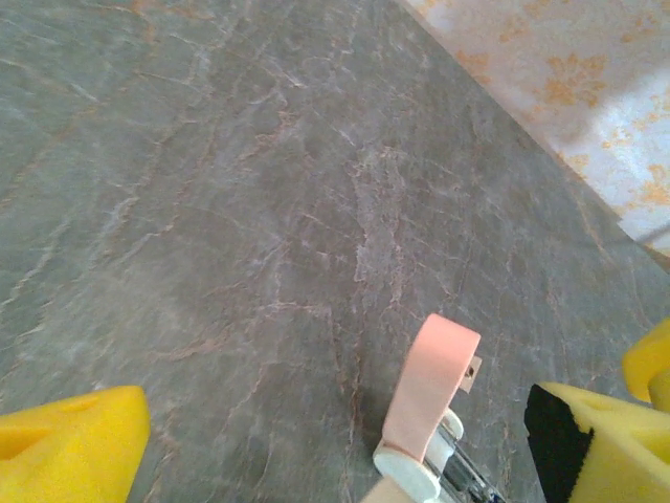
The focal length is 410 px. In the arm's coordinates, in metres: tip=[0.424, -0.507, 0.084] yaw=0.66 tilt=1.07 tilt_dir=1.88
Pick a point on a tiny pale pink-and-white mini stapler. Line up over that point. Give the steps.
Tiny pale pink-and-white mini stapler: at (424, 466)
Where the gripper would land: (242, 432)
Error right in the picture ≈ 0.057 m
Error up in the picture ≈ -0.010 m
Picture right, in the arm's axes = (cos(yaw), sin(yaw)) = (cos(0.66), sin(0.66)) = (0.790, 0.613)
Picture up, in the arm's axes = (-sin(yaw), cos(yaw)) = (-0.613, 0.790)
Move = error right · picture right + error up · picture up = 0.057 · (0.790, 0.613) + (-0.010) · (-0.613, 0.790) = (0.051, 0.027) m
Target = tip + move = (0.424, -0.507) + (0.051, 0.027) = (0.475, -0.480) m
Length of the move = √(0.051² + 0.027²) = 0.058 m
Lined up to begin with (within 0.02 m)? 0.058 ≥ 0.02, so no
